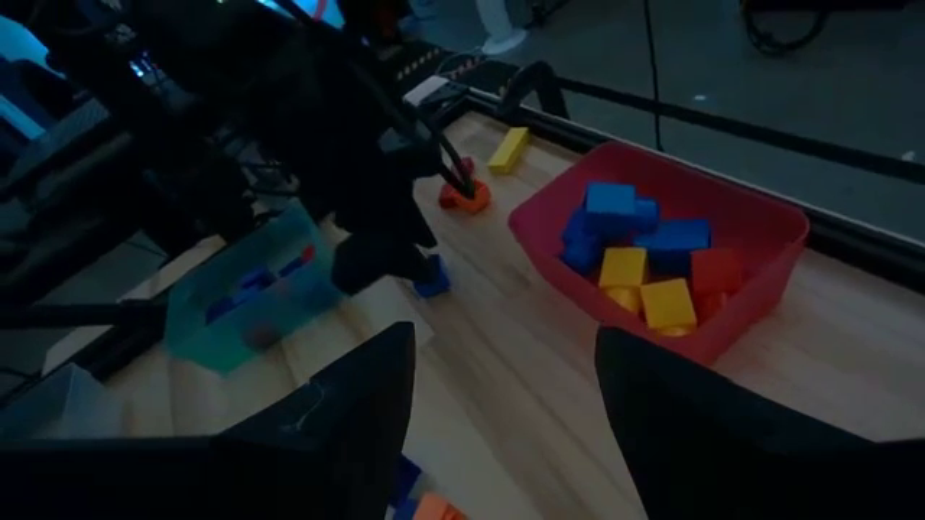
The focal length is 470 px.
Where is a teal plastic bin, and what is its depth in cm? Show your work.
Position in the image: (220, 344)
Endpoints: (171, 350), (328, 244)
Size in pixels = √((328 - 171)² + (350 - 244)²) = 189 px
Physical size ≈ 18.6 cm
Distance = focal length × physical size / size in pixels = 470 × 18.6 / 189 = 46.3 cm
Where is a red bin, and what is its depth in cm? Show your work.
Position in the image: (759, 226)
Endpoints: (530, 198), (780, 297)
Size in pixels = √((780 - 530)² + (297 - 198)²) = 269 px
Physical size ≈ 19.8 cm
Distance = focal length × physical size / size in pixels = 470 × 19.8 / 269 = 34.6 cm
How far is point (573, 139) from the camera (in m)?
0.532
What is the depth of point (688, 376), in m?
0.078
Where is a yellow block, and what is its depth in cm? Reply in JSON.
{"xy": [512, 146], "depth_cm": 56.6}
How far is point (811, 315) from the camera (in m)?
0.315
